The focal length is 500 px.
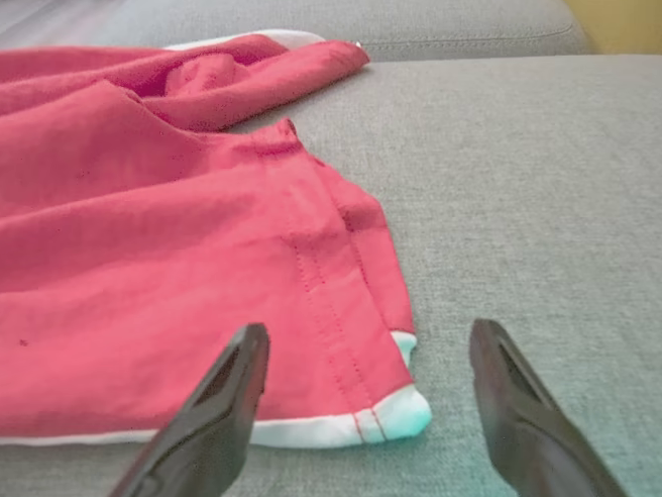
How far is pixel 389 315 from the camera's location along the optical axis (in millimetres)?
146

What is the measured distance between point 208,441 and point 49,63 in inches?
10.17

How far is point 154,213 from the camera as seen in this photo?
0.170 meters

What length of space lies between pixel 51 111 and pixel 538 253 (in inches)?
7.07

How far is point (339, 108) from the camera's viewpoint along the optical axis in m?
0.275

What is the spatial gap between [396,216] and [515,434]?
0.120 metres

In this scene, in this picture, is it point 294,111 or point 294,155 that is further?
point 294,111

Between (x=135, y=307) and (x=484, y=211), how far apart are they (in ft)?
0.421

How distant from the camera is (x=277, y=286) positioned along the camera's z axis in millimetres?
153

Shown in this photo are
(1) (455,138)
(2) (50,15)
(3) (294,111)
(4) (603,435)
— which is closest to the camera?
(4) (603,435)

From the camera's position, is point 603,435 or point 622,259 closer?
point 603,435

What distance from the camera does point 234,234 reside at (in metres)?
0.168

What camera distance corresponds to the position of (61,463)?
12.2 cm

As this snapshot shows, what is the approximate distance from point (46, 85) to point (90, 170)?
0.084 metres

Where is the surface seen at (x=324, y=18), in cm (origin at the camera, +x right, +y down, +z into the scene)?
(-0.6, -22.9, 52.6)

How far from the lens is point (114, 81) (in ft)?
0.857

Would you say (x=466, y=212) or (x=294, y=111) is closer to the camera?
(x=466, y=212)

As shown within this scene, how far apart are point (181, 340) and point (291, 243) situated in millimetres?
48

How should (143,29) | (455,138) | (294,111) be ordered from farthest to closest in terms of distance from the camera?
(143,29) > (294,111) > (455,138)

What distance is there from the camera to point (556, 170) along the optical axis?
0.708 feet

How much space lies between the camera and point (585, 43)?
53.3cm

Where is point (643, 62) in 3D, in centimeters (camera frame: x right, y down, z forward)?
(22.0, -13.2, 34.9)

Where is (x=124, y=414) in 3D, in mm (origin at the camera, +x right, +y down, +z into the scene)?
(-50, 40, 119)
